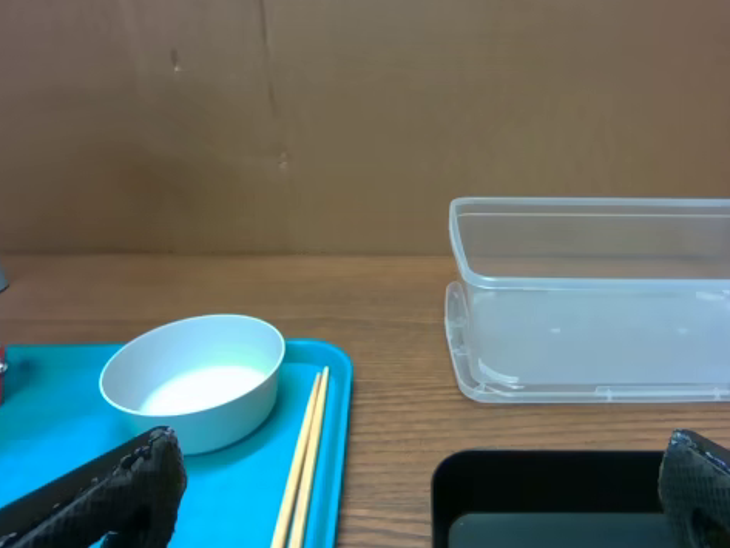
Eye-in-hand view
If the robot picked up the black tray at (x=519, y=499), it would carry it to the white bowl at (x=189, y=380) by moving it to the left in the frame.
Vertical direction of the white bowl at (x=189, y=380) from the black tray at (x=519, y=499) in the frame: up
